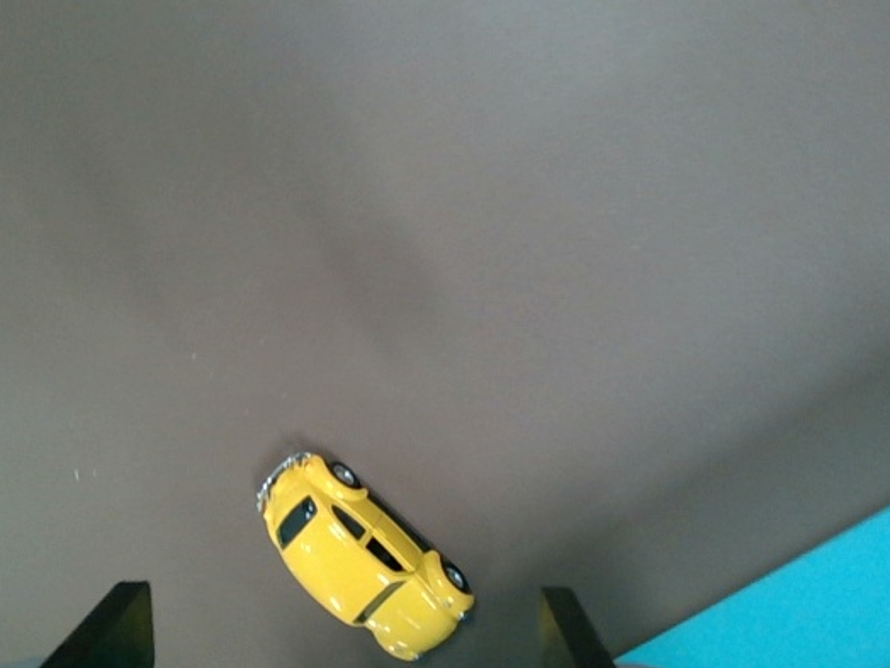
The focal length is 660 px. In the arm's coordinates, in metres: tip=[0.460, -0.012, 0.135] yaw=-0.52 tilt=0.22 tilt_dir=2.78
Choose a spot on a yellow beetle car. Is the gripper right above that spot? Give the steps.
Yellow beetle car: at (367, 553)
Spot straight below the gripper: (434, 446)
Offset right in the image: about -0.024 m
Offset up in the image: about -0.039 m
Image right, in the arm's axes = (cos(yaw), sin(yaw)) = (cos(-0.52), sin(-0.52)) = (0.868, -0.497)
Image up, in the arm's axes = (-sin(yaw), cos(yaw)) = (0.497, 0.868)
Move = offset right * image right + offset up * image up = -0.024 * (0.868, -0.497) + (-0.039) * (0.497, 0.868) = (-0.040, -0.022) m
New position = tip + move = (0.460, -0.012) + (-0.040, -0.022) = (0.420, -0.034) m
Length of the move = sqrt((-0.040)^2 + (-0.022)^2) = 0.046 m
Lined up (within 0.02 m)? 0.046 >= 0.02, so no
